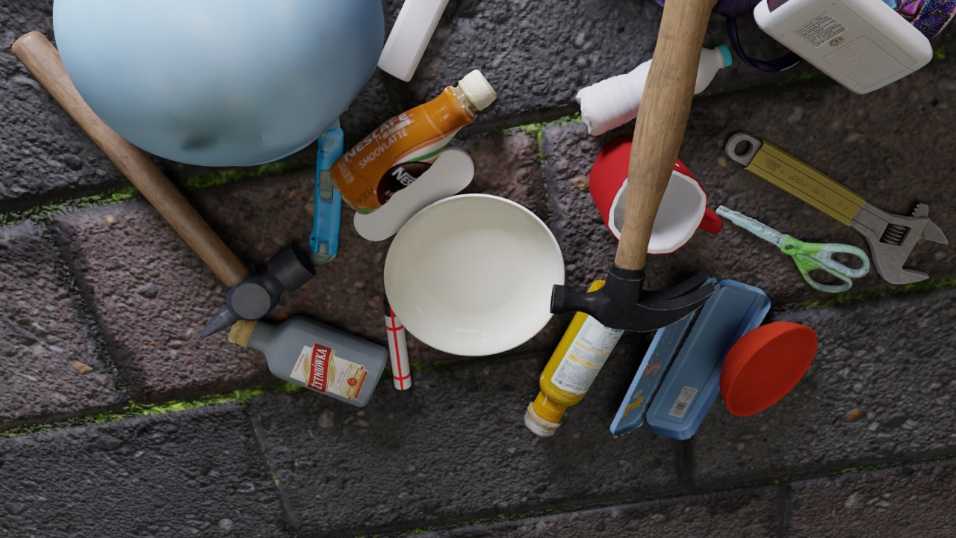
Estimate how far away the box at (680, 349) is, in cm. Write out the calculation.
Opposite edges: (714, 278), (619, 435)
Actual span parallel to the image plane ≈ 20.2 cm
Apparent span = √((714 − 619)² + (435 − 278)²) = 184 px
Focal length ≈ 690 px
Depth = focal length × actual span / apparent span = 690 × 20.2 / 184 = 75.8 cm
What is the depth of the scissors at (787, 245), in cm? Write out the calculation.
Opposite edges: (716, 213), (870, 260)
Actual span parallel to the image plane ≈ 16.4 cm
Apparent span = √((870 − 716)² + (260 − 213)²) = 161 px
Depth = focal length × actual span / apparent span = 690 × 16.4 / 161 = 70.3 cm
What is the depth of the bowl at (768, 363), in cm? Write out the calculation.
Opposite edges: (728, 411), (811, 328)
Actual span parallel to the image plane ≈ 12.7 cm
Apparent span = √((811 − 728)² + (411 − 328)²) = 117 px
Depth = focal length × actual span / apparent span = 690 × 12.7 / 117 = 74.9 cm
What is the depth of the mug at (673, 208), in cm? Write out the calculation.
Opposite edges: (615, 138), (678, 249)
Actual span parallel to the image plane ≈ 11.8 cm
Apparent span = √((678 − 615)² + (249 − 138)²) = 128 px
Depth = focal length × actual span / apparent span = 690 × 11.8 / 128 = 63.6 cm
